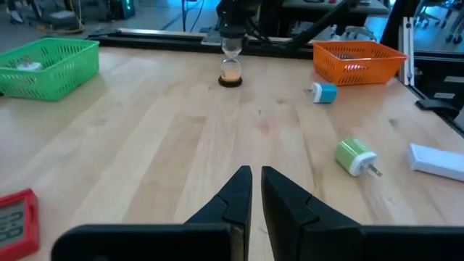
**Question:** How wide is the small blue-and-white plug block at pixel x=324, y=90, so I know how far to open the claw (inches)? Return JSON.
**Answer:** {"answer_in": 1.5}

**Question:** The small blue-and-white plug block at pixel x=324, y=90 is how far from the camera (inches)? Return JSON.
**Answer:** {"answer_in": 15.0}

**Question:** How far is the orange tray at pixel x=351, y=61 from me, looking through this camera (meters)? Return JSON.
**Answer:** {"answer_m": 0.415}

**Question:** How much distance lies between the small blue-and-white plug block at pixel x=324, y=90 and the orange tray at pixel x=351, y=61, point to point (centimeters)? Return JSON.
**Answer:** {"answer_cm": 9.2}

